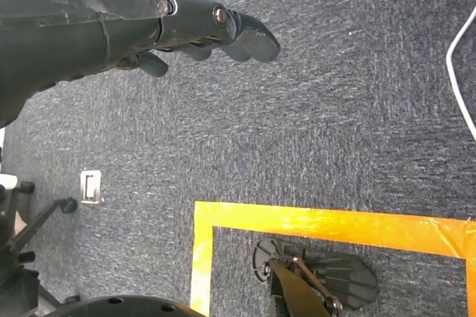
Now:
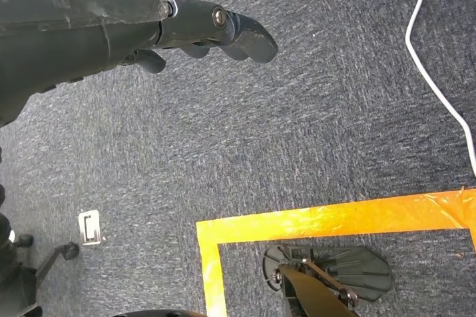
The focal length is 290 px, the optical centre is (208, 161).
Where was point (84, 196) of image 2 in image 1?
[89, 155]
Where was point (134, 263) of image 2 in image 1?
[129, 228]
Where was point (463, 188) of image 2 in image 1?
[469, 218]
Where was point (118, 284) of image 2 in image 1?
[110, 245]
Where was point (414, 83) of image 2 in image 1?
[444, 103]
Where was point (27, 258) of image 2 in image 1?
[26, 204]
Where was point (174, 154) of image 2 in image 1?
[185, 131]
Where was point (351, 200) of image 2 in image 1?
[354, 209]
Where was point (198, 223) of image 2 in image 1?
[197, 202]
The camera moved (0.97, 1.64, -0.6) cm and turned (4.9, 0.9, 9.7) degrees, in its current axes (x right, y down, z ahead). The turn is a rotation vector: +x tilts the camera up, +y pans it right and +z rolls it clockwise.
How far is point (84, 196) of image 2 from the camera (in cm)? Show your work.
Same point in image 1: (89, 155)
Lens distortion: small
Corrected for the turn = (89, 155) rotated by (-4.9, -0.9, -9.7) degrees = (86, 201)
Shift in y = 201 - 196 = 5 px, too small to triangulate
Depth by eye ≈ 115.2 cm
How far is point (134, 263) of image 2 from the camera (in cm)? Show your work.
Same point in image 1: (129, 228)
Lens distortion: small
Corrected for the turn = (129, 228) rotated by (-4.9, -0.9, -9.7) degrees = (137, 268)
Shift in y = 268 - 263 = 5 px, too small to triangulate
Depth by eye ≈ 96.6 cm
